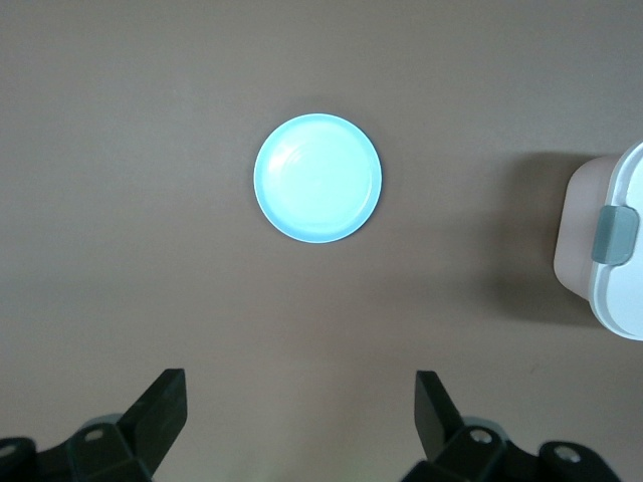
What would you say the width of the light blue plate is, in centimeters? Just the number.
Answer:
18.4
Give me the depth of the light blue plate. Use centimeters. Just the number.
Answer:
57.4
